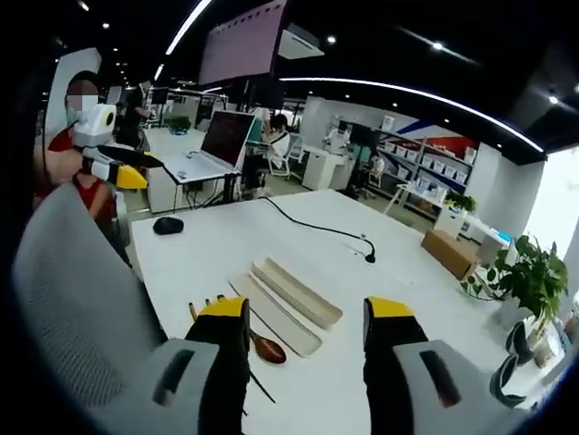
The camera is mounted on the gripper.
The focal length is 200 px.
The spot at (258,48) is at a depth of 51 cm.
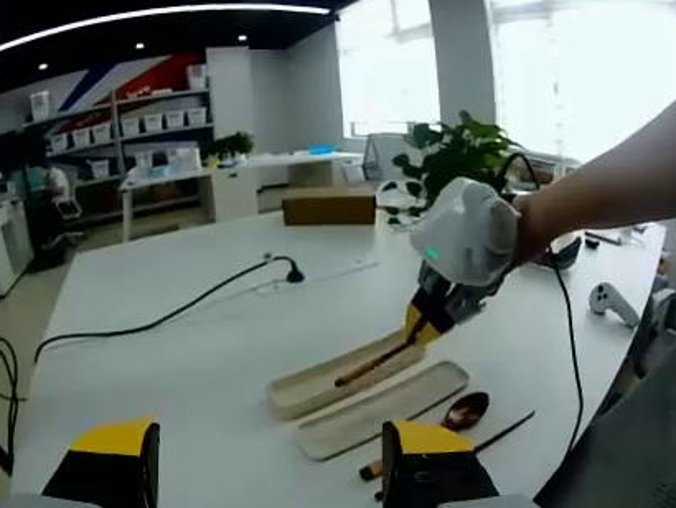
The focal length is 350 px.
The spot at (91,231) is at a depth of 415 cm.
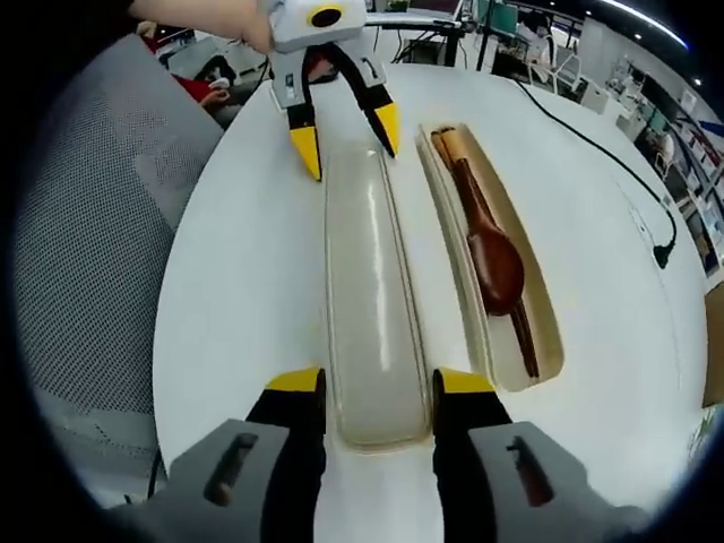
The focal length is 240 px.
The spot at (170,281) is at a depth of 15 cm.
